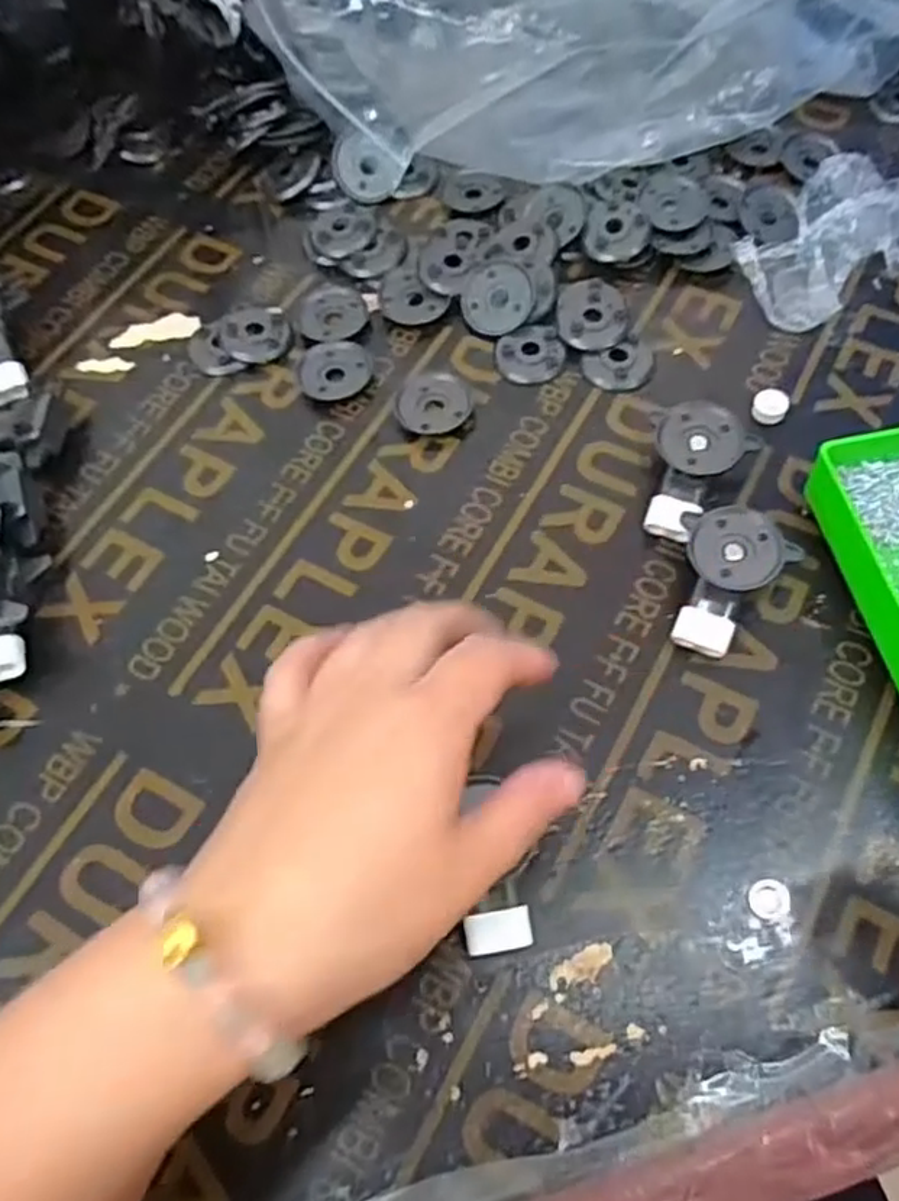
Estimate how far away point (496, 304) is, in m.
0.467
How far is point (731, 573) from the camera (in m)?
0.366
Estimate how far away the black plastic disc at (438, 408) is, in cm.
44.2
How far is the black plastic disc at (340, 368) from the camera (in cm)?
45.5
